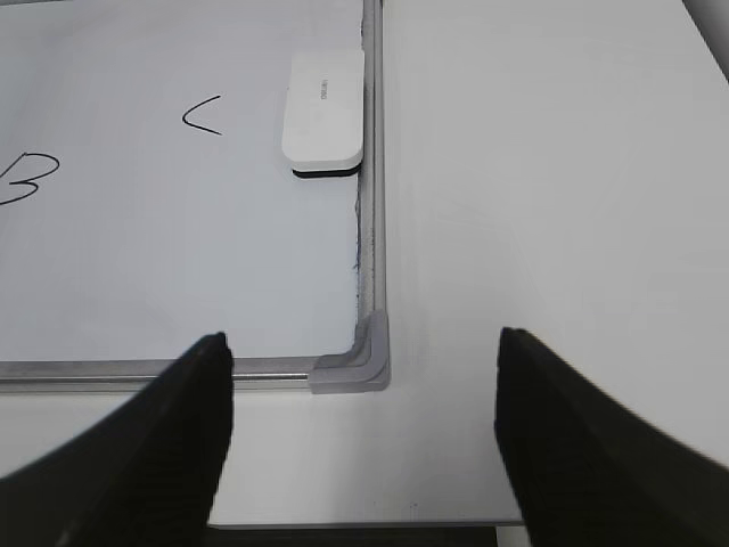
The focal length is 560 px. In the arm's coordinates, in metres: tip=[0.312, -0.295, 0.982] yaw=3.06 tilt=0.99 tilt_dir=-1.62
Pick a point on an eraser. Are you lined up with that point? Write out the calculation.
Eraser: at (324, 113)
Going straight down, the gripper lands at: (372, 501)
Gap right in the image ≈ -0.031 m
Gap up in the image ≈ 0.270 m
Image right, in the arm's axes = (cos(yaw), sin(yaw)) = (cos(3.06), sin(3.06)) = (-0.997, 0.082)
Image up, in the arm's axes = (-sin(yaw), cos(yaw)) = (-0.082, -0.997)
Move = gap right × image right + gap up × image up = -0.031 × (-0.997, 0.082) + 0.270 × (-0.082, -0.997) = (0.009, -0.272) m
Target = tip + move = (0.312, -0.295) + (0.009, -0.272) = (0.321, -0.567) m
Length of the move = √(0.009² + (-0.272)²) = 0.272 m
Lined up (within 0.02 m)? 0.272 ≥ 0.02, so no
